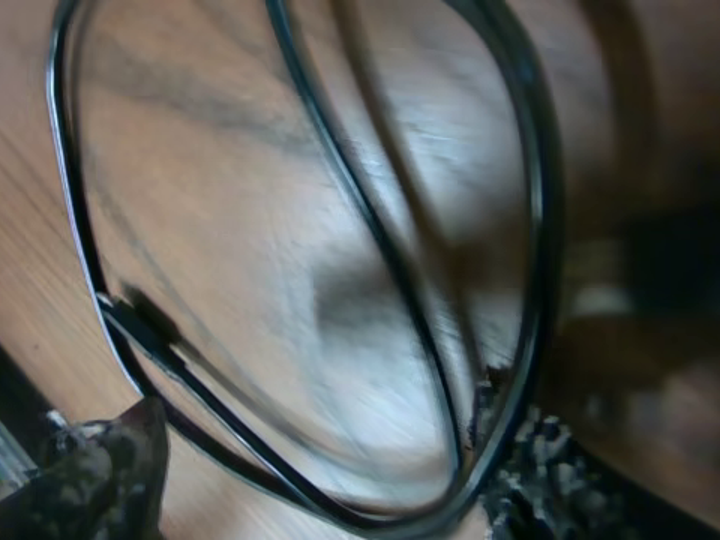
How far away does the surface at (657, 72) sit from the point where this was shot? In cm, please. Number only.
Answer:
6.7
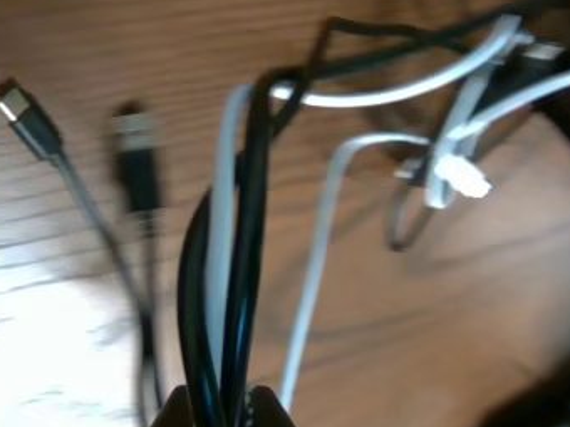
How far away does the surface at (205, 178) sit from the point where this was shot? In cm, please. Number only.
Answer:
21.1
